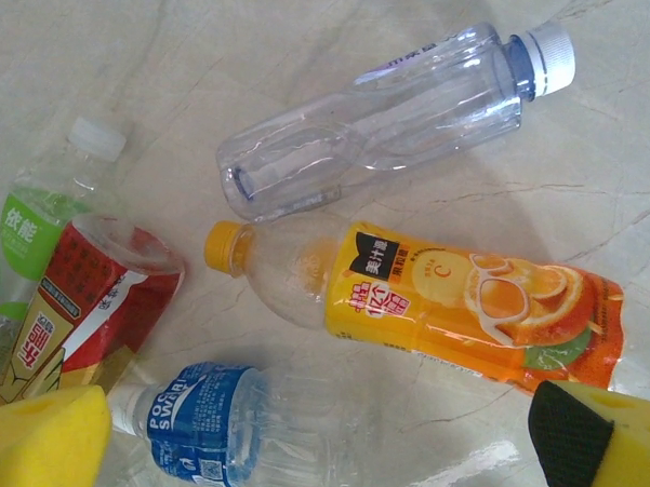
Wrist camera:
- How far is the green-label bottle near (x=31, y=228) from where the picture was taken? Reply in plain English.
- Somewhere near 10.2 in.
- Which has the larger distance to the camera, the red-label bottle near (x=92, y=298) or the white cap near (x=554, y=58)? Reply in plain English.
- The red-label bottle is further.
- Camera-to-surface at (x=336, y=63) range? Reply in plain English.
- Roughly 10.5 in from the viewpoint.
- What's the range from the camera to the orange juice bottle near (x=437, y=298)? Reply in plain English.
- Roughly 7.6 in.
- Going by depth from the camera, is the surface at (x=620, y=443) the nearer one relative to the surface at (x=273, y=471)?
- Yes.
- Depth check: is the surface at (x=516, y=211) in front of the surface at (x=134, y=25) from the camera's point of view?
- Yes.
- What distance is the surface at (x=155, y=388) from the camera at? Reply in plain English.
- About 9.8 in from the camera.
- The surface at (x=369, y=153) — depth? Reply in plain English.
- I'd say 8.7 in.
